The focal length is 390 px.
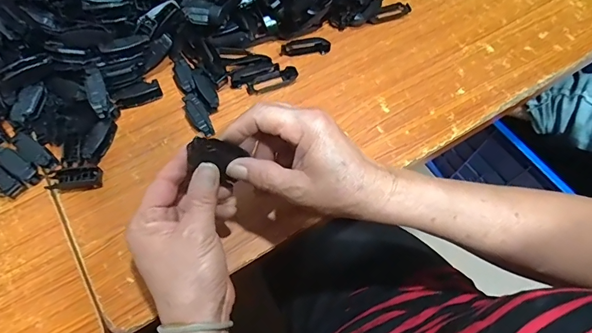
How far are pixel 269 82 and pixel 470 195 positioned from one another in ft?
0.791

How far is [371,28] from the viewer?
0.475 metres

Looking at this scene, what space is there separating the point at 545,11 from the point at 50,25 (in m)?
0.575

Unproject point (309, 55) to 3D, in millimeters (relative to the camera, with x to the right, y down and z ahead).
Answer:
(15, -129, 456)

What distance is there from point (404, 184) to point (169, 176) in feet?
0.590

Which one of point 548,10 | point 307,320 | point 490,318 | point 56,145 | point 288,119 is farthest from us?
point 548,10

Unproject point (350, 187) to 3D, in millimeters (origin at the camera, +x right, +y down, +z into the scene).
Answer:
(39, 15, 283)

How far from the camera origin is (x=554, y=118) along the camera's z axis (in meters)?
0.674

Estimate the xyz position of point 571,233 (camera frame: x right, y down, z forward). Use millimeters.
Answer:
(205, 50, 293)

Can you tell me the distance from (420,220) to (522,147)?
559mm

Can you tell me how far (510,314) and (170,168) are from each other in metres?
0.251

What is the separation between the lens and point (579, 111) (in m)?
0.650

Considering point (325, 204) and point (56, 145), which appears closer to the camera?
point (325, 204)

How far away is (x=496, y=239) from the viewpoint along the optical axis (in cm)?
30.0

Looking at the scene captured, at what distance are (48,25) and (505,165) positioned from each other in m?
0.827

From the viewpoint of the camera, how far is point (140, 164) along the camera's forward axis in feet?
1.284

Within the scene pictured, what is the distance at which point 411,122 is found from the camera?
1.385ft

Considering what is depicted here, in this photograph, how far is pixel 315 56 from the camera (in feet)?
1.496

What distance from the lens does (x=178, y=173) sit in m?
0.306

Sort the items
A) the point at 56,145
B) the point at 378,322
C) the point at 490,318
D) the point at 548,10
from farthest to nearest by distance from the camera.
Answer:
the point at 548,10 → the point at 56,145 → the point at 378,322 → the point at 490,318

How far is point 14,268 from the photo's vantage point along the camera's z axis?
348 mm

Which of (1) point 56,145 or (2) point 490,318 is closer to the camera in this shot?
(2) point 490,318

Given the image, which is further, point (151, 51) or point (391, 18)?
point (391, 18)
